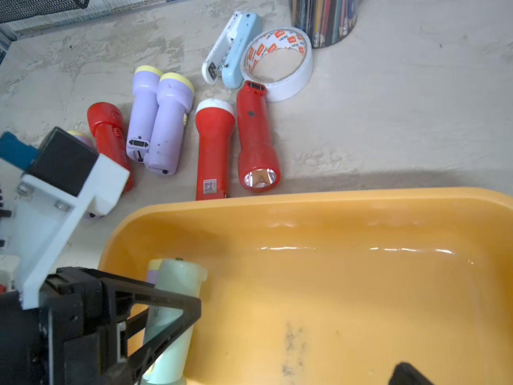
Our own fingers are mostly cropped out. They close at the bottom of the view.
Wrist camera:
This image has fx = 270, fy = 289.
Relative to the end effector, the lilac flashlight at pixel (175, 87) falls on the left.
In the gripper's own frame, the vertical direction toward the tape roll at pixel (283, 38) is up.
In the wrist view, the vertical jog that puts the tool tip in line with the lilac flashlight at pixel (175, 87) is 87 millimeters up.
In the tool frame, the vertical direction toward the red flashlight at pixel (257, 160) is up.
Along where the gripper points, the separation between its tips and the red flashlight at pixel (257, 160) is 221 millimeters.
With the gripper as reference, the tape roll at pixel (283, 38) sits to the right.
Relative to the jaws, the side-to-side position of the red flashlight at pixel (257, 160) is 8 millimeters left.
